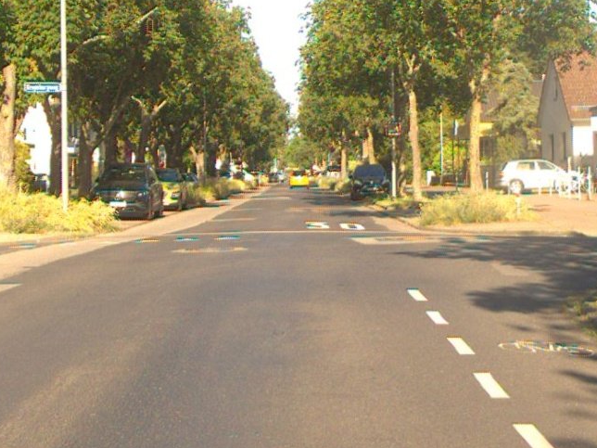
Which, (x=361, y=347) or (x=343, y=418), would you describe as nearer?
(x=343, y=418)

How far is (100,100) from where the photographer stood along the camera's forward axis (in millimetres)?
63008

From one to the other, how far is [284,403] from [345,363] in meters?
1.68

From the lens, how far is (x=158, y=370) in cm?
1065

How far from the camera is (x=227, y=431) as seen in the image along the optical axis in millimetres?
8441

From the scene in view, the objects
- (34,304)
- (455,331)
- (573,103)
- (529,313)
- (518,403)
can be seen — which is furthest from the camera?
(573,103)

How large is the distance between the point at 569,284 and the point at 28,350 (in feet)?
24.8

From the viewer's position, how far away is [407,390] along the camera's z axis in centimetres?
984

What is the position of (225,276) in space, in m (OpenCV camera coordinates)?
(-0.86, 0.60, 17.84)

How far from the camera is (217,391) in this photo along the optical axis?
9.73m

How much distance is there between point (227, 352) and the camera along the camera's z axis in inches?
456

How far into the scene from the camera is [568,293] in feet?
54.1

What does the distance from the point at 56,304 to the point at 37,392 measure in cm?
573

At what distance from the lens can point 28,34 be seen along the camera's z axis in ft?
124

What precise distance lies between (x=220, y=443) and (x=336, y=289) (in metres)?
8.28

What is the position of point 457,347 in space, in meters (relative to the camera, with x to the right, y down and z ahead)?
(1.26, 0.93, 11.84)

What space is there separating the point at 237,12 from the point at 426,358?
6918 centimetres

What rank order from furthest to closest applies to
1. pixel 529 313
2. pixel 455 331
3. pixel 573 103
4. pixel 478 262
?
pixel 573 103 → pixel 478 262 → pixel 529 313 → pixel 455 331

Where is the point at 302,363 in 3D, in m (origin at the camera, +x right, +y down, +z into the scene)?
(0.03, 0.98, 11.08)

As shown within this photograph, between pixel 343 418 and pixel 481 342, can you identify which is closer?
pixel 343 418

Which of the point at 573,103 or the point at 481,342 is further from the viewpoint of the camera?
the point at 573,103

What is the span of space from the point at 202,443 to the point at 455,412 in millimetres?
1712

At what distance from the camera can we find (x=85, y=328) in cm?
1335
